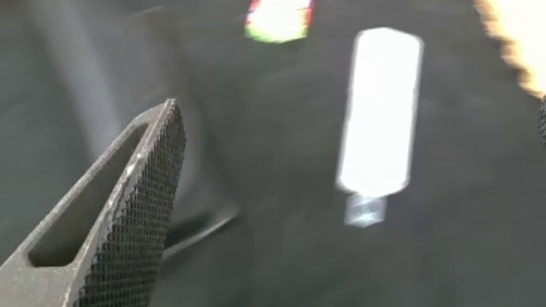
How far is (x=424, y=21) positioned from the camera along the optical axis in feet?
1.231

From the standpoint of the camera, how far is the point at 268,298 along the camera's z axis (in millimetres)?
277

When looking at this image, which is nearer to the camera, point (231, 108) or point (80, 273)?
point (80, 273)

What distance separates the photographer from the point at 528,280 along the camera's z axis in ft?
0.986

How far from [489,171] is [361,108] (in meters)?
0.102

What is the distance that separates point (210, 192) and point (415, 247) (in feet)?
0.431

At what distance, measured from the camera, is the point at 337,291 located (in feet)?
0.928

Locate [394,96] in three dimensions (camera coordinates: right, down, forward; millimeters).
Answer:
(87, -41, 338)

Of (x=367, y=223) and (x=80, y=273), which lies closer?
(x=80, y=273)

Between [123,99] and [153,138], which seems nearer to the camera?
[153,138]

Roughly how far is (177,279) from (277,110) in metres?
0.123

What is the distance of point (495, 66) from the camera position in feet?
1.205

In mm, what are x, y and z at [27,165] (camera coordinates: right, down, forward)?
(-140, 6, 294)

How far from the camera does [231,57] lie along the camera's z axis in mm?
339

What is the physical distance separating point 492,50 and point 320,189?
0.195m

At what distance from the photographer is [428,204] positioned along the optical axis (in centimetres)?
31.3

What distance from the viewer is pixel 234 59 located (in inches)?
13.35
